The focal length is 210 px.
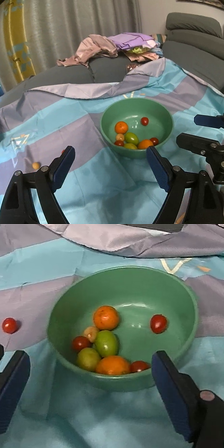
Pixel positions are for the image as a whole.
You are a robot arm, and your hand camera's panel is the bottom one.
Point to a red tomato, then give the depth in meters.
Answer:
(9, 325), 0.360 meters

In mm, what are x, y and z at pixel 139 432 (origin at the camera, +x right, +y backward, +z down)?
(33, -226, 115)

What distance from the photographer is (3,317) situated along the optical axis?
40.4 centimetres

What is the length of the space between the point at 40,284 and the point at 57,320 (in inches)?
6.59

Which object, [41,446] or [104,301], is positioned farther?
[104,301]

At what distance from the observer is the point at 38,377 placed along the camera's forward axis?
0.273 m

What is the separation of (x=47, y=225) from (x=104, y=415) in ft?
1.756

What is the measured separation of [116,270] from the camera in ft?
1.085

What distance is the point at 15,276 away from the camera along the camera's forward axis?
0.507 meters

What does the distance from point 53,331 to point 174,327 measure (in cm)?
18.3

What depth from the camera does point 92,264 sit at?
19.21 inches

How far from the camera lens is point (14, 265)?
21.95 inches

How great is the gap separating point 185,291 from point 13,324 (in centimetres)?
30.7

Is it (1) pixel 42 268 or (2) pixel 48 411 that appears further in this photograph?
(1) pixel 42 268

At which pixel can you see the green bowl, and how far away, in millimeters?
(188, 313), 275 millimeters

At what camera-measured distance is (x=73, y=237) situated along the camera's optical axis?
20.97 inches

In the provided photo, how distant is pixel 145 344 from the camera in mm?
318

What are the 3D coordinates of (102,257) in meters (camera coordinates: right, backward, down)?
(-0.022, -0.505, -0.202)

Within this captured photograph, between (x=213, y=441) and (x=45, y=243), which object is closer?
(x=213, y=441)
